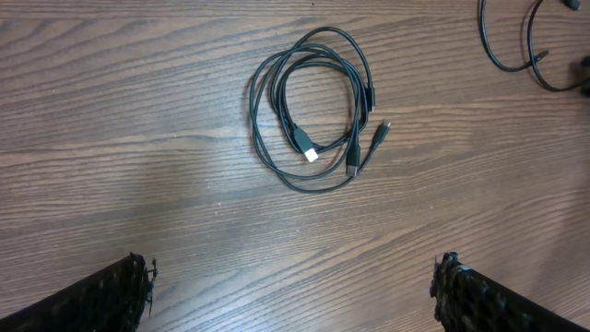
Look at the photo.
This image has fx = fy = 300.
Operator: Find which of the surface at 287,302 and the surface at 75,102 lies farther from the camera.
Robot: The surface at 287,302
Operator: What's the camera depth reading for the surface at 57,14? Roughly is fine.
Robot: 286 millimeters
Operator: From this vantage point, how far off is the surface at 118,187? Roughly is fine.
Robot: 305 millimeters
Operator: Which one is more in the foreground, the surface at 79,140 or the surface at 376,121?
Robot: The surface at 79,140
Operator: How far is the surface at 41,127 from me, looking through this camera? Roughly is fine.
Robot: 285 millimeters
